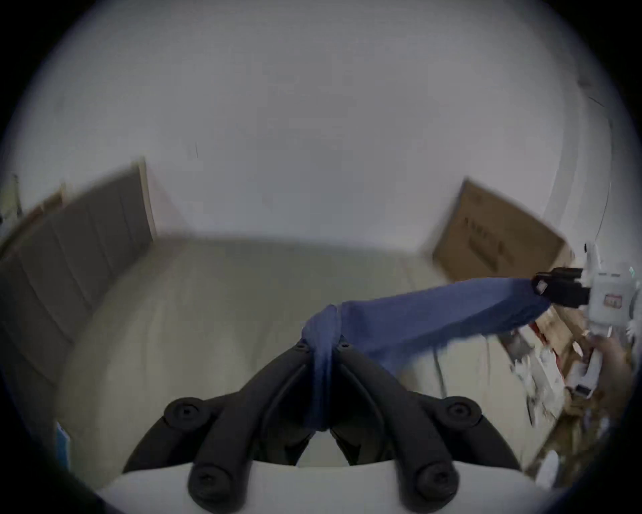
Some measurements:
The estimated depth of pixel (442, 236) from the camera is 92.3 cm.
The photo places pixel (203, 332) at a depth of 36.5 cm.
As far as I can tell, pixel (377, 377) is 6.7 cm from the camera.
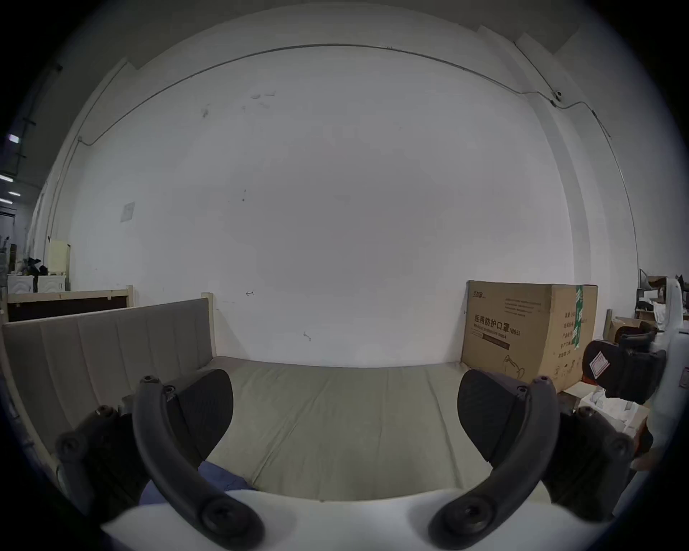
The estimated depth of pixel (336, 314) from the camera is 106.9 cm.
The photo places pixel (278, 318) at a depth of 106.5 cm.
As far as I can tell, pixel (326, 422) is 57.6 cm from the camera.
